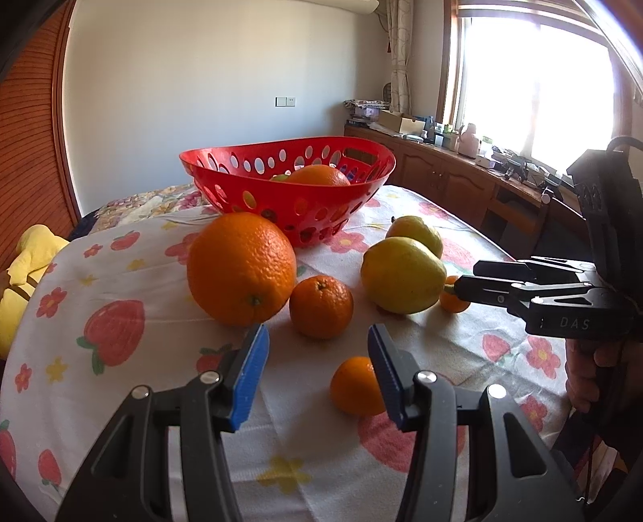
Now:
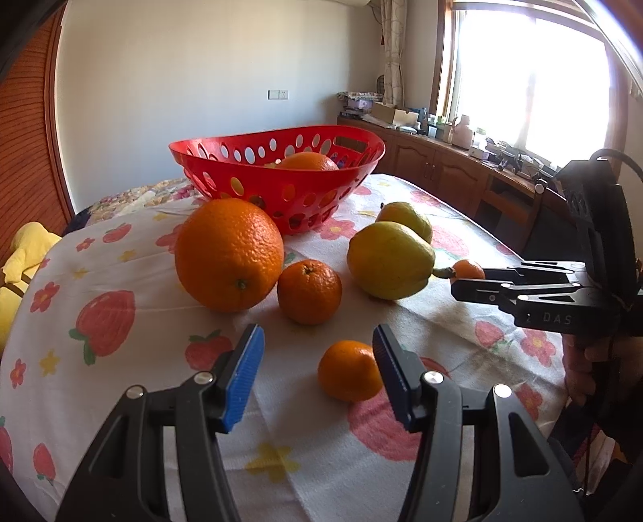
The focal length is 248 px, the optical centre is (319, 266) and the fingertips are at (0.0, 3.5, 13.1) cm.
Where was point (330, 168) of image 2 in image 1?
[341, 181]
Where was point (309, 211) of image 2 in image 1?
[320, 224]
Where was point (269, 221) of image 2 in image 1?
[282, 236]
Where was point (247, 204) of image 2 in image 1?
[260, 219]
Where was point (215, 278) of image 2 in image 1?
[229, 295]
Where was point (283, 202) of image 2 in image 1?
[295, 215]
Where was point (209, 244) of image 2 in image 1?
[224, 260]
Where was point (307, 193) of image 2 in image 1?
[319, 207]
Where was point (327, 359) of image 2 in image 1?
[339, 375]
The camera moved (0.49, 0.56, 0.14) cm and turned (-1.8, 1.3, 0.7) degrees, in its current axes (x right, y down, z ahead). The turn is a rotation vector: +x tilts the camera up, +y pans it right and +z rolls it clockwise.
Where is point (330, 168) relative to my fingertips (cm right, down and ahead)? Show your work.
Same point in image 1: (341, 181)
Lens distortion: small
Without the rotation = (341, 181) rotated by (1.8, -1.3, -0.7) degrees = (334, 172)
Shift in x = 334 - 330 = 4 px, too small to triangulate
Estimated depth ≈ 24.8 cm
Right of the camera ≈ 1.2 cm
Down from the camera ≈ -10.5 cm
Offset = (right, down, depth) - fingertips = (1.2, -10.5, 24.8) - (0.0, 3.5, 13.1) = (1.2, -14.0, 11.7) cm
If I closed now, would that point be between the fingertips? no
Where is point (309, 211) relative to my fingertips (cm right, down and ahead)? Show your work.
Same point in image 1: (320, 224)
Lens distortion: small
Without the rotation = (320, 224) rotated by (1.8, -1.3, -0.7) degrees = (314, 216)
Shift in x = 314 - 309 = 5 px, too small to triangulate
Estimated depth ≈ 22.8 cm
Right of the camera = (x - centre x) * depth / focal length = (309 - 319) * 22.8 / 248 = -0.9 cm
Down from the camera = (y - centre y) * depth / focal length = (211 - 266) * 22.8 / 248 = -5.1 cm
Offset = (right, down, depth) - fingertips = (-0.9, -5.1, 22.8) - (0.0, 3.5, 13.1) = (-0.9, -8.6, 9.7) cm
If I closed now, would that point be between the fingertips? no
